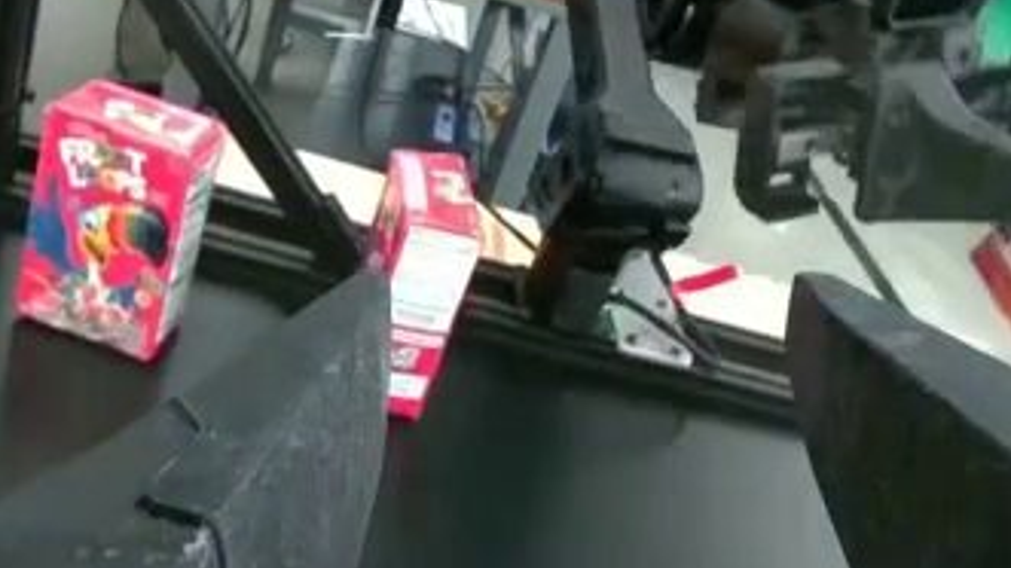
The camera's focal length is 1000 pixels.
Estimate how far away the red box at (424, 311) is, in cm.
52.8
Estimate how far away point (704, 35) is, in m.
0.497
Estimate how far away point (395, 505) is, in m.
0.472
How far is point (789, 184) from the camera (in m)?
0.367
